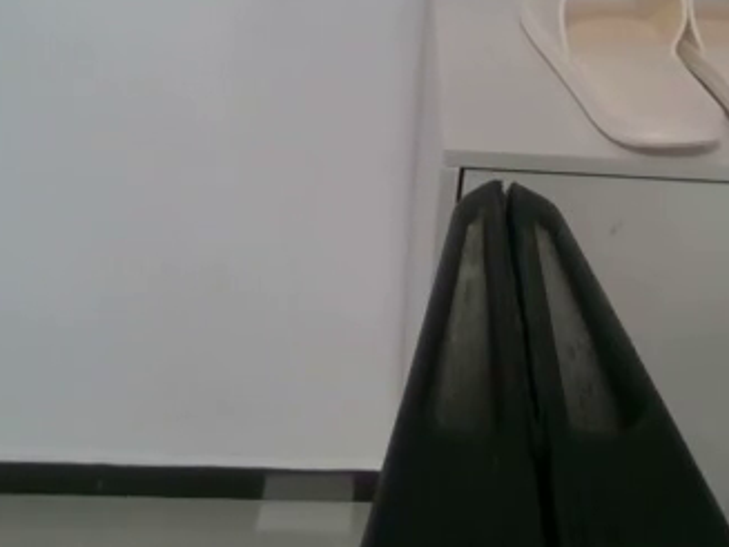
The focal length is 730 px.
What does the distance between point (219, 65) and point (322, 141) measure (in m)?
0.098

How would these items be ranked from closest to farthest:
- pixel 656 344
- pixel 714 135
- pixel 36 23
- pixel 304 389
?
1. pixel 714 135
2. pixel 656 344
3. pixel 36 23
4. pixel 304 389

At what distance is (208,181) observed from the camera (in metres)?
0.624

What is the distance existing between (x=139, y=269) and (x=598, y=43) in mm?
476

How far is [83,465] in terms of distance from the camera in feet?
2.839

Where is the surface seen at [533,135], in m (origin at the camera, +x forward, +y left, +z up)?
(0.314, -0.076, 0.062)

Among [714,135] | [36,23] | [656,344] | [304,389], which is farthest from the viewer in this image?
[304,389]

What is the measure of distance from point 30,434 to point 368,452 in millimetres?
371

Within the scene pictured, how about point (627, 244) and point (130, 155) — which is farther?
point (130, 155)

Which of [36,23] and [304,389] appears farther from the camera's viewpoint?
[304,389]

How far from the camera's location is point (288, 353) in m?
0.751

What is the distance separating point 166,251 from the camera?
0.673m

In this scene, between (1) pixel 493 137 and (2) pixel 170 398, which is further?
(2) pixel 170 398

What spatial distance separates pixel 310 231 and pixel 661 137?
0.390 m

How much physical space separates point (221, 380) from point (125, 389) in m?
0.102

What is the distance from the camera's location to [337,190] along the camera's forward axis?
623 millimetres

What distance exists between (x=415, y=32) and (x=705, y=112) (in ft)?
0.889

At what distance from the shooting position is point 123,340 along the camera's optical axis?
745mm

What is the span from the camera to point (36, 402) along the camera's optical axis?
2.649 feet

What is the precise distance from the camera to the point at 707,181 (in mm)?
315

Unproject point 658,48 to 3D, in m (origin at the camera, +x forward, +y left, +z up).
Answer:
(0.352, -0.151, 0.116)

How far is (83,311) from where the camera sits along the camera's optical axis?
2.364 ft

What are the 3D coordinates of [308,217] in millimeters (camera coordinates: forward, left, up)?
(641, 47, 50)
